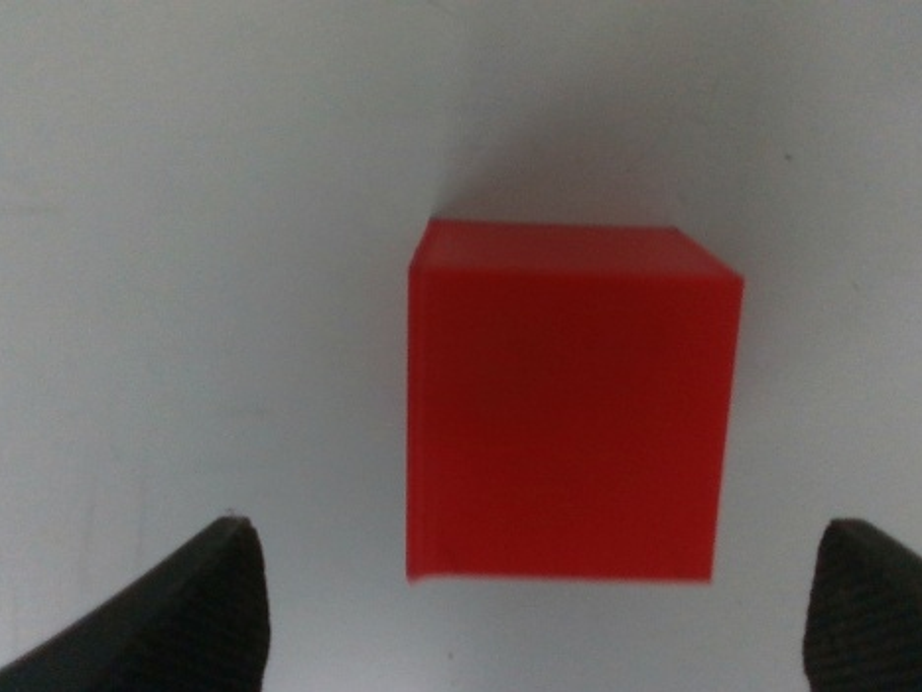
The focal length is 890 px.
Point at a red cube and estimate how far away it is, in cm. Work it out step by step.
Position in the image: (570, 403)
Edge pixels: (409, 399), (730, 403)
Apparent span = √((730 − 409)² + (403 − 399)²) = 321 px
Real span ≈ 5.0 cm
Distance = focal length × real span ÷ apparent span = 890 × 5.0 ÷ 321 = 13.9 cm
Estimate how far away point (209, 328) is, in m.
0.177
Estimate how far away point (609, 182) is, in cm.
17.1
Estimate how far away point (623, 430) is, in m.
0.140
